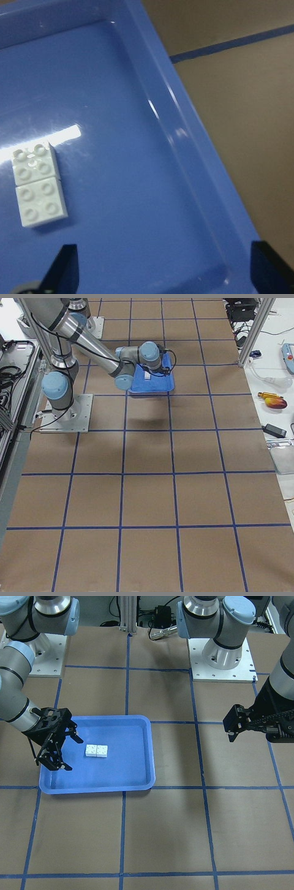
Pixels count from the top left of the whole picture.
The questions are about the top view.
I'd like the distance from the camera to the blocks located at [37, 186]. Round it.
Roughly 9 in.
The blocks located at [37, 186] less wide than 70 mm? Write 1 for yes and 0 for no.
1
